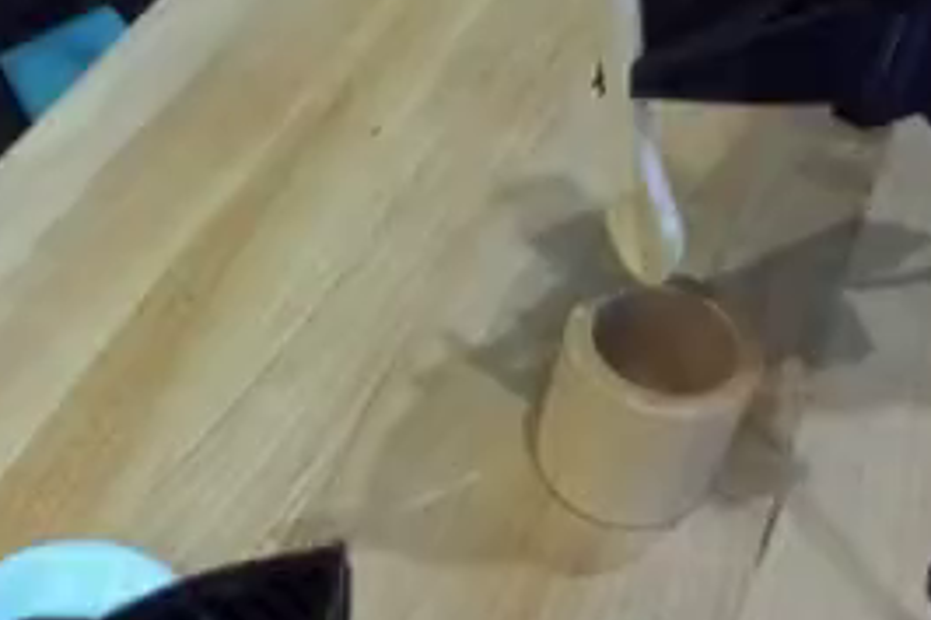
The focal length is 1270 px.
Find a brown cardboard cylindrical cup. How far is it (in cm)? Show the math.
Location: (614, 443)
Endpoints: (606, 519), (682, 290)
Size in the image = √((682 - 606)² + (519 - 290)²) = 241 px
Physical size ≈ 7.5 cm
Depth = focal length · physical size / size in the image = 1270 · 7.5 / 241 = 39.5 cm
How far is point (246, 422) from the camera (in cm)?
42.8
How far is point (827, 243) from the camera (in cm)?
49.6
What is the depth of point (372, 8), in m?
0.572
